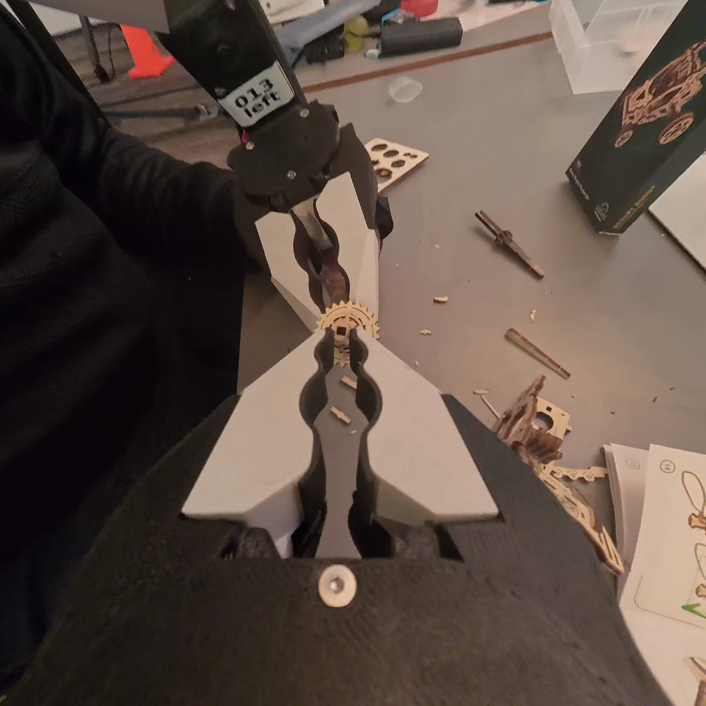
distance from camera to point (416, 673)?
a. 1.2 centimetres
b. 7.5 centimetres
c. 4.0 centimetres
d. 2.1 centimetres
c
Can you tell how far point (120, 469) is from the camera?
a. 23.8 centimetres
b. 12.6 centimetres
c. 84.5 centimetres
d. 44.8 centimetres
a
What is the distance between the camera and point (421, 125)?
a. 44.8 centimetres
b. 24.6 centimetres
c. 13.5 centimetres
a
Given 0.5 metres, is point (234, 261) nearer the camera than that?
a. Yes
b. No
a
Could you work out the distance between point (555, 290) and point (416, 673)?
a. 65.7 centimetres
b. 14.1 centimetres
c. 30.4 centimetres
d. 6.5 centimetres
c
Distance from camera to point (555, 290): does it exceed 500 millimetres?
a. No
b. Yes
a
